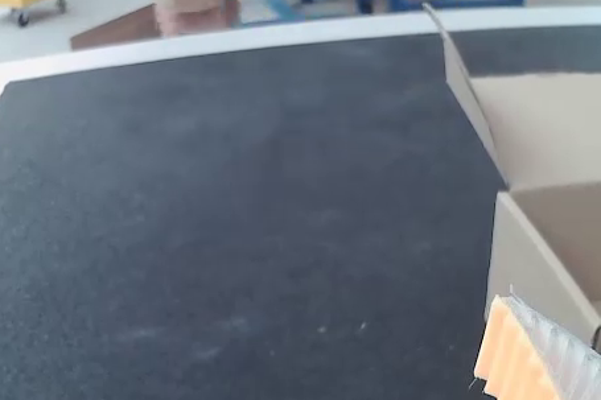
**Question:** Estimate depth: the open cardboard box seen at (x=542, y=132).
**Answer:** 0.408 meters

